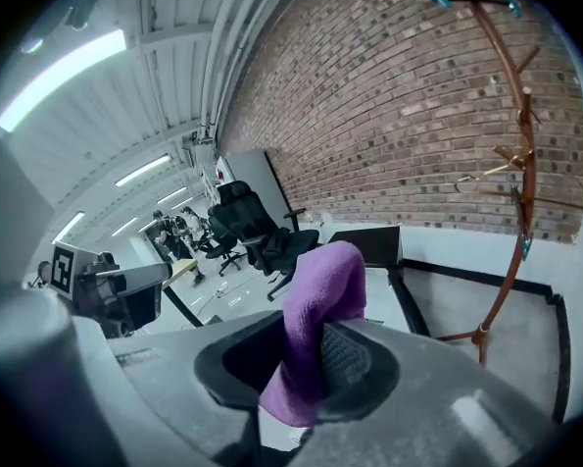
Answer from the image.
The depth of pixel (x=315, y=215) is 1.70 metres.
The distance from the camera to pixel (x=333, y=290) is 0.09 metres.
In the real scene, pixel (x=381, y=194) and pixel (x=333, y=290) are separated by 1.10 metres, point to point.
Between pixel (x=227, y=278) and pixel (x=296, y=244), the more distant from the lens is pixel (x=227, y=278).
